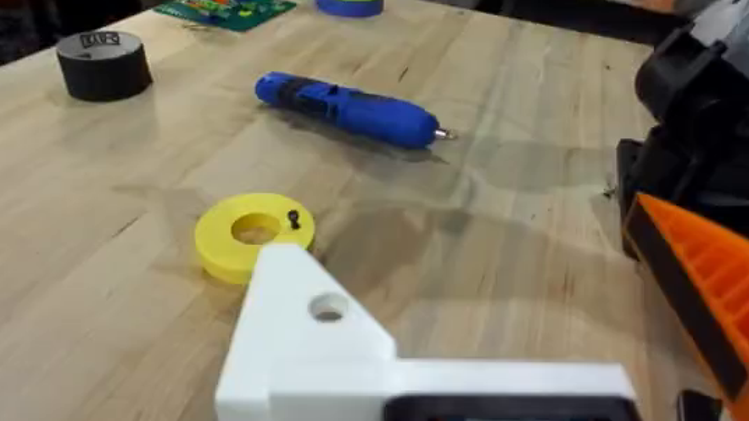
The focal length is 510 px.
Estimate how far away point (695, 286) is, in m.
0.163
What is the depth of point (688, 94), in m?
0.387
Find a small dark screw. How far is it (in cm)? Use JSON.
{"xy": [294, 218], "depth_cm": 39.6}
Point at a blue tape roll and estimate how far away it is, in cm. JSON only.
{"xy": [350, 9], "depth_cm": 85.1}
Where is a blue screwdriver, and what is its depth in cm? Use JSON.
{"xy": [348, 109], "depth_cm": 52.5}
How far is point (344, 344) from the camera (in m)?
0.112
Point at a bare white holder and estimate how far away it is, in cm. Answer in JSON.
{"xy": [316, 333], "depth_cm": 11.5}
